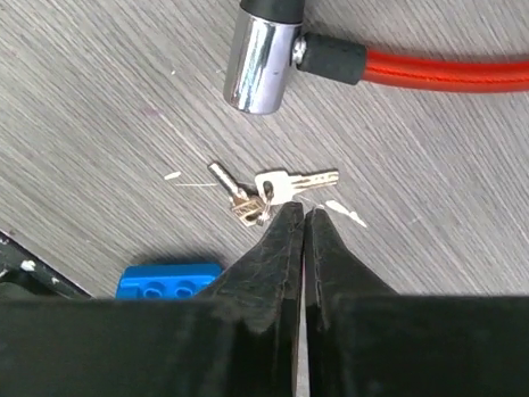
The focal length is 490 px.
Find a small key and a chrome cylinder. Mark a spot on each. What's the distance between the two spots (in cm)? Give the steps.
Small key: pixel (281, 185), depth ≈ 24.3 cm
Chrome cylinder: pixel (258, 68), depth ≈ 18.9 cm
Offset across the image ≈ 4.8 cm
Depth offset = 24.3 - 18.9 = 5.4 cm
Total distance = sqrt(offset across the image^2 + depth offset^2) = sqrt(4.8^2 + 5.4^2) = 7.2 cm
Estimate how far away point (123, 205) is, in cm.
24.9
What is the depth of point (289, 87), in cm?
21.8
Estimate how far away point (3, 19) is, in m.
0.197
